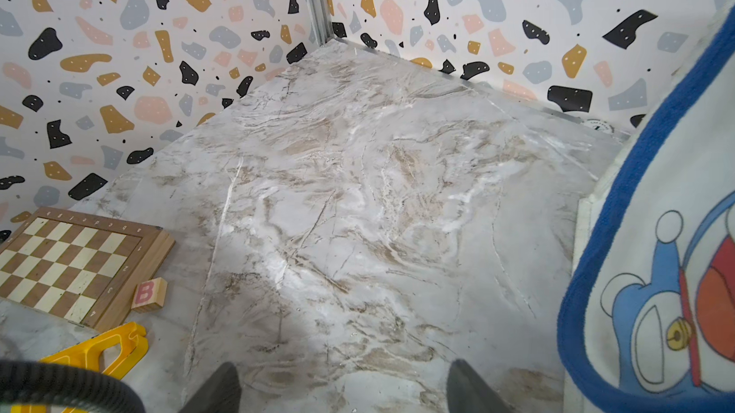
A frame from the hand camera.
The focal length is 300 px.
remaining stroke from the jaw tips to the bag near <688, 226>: 10 cm.
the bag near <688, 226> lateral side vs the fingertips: Right.
